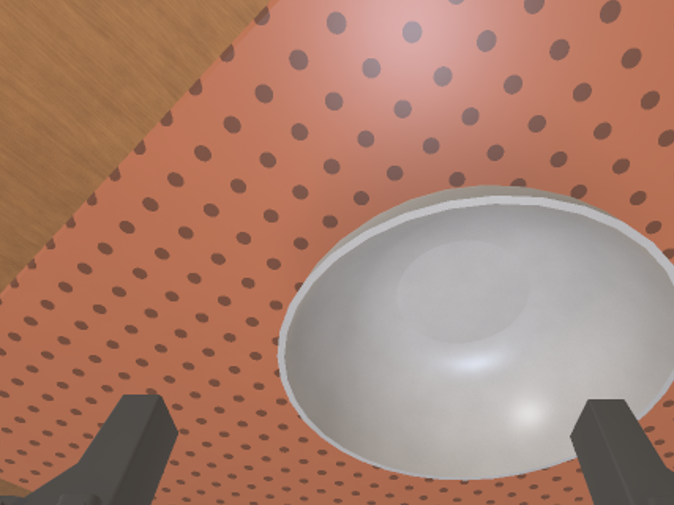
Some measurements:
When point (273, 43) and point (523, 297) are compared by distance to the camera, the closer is point (273, 43).
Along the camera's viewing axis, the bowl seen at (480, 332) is 25.3 centimetres out.
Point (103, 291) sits 26.8 centimetres from the camera.
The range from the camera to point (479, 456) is 24.7 centimetres.
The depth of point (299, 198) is 22.3 centimetres.
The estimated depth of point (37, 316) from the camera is 28.4 centimetres.
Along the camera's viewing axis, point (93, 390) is 31.9 centimetres out.
